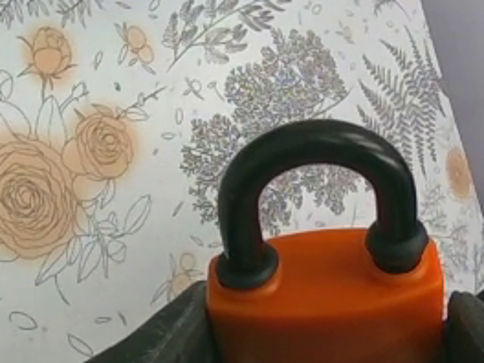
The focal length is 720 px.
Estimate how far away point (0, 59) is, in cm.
25.0
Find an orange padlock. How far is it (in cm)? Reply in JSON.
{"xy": [327, 316], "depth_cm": 12.1}
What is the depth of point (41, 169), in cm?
25.8
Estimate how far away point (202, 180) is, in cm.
32.5
